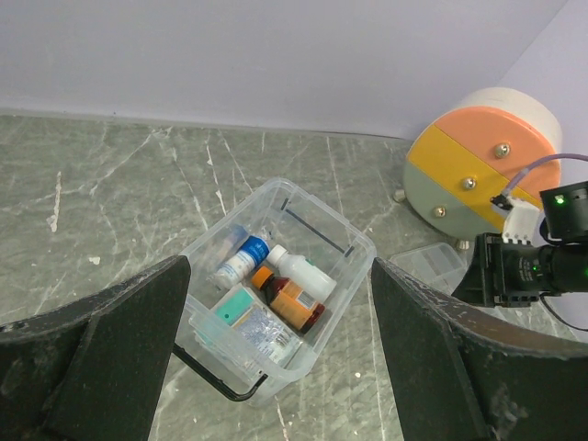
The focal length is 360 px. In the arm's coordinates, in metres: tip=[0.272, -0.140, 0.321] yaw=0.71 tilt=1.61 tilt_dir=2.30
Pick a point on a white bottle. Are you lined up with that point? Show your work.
White bottle: pixel (295, 266)
Where the gripper would land, going straight down: (190, 433)
Gap right in the image ≈ 0.094 m
Gap up in the image ≈ 0.200 m
Image right, in the arm's axes = (cos(yaw), sin(yaw)) = (cos(0.71), sin(0.71)) = (0.758, 0.652)
Image up, in the arm's axes = (-sin(yaw), cos(yaw)) = (-0.652, 0.758)
Move = gap right × image right + gap up × image up = 0.094 × (0.758, 0.652) + 0.200 × (-0.652, 0.758) = (-0.059, 0.213) m
Target = tip + move = (0.272, -0.140) + (-0.059, 0.213) = (0.213, 0.073) m
Distance to move = √((-0.059)² + 0.213²) = 0.221 m
Lined up (within 0.02 m)? 0.221 ≥ 0.02, so no
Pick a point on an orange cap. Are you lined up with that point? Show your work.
Orange cap: pixel (264, 273)
Where the gripper would land, going straight down: (190, 433)
Gap right in the image ≈ 0.053 m
Gap up in the image ≈ 0.183 m
Image right, in the arm's axes = (cos(yaw), sin(yaw)) = (cos(0.71), sin(0.71)) = (0.758, 0.652)
Image up, in the arm's axes = (-sin(yaw), cos(yaw)) = (-0.652, 0.758)
Move = gap right × image right + gap up × image up = 0.053 × (0.758, 0.652) + 0.183 × (-0.652, 0.758) = (-0.079, 0.173) m
Target = tip + move = (0.272, -0.140) + (-0.079, 0.173) = (0.193, 0.033) m
Distance to move = √((-0.079)² + 0.173²) = 0.190 m
Lined up (within 0.02 m)? 0.190 ≥ 0.02, so no
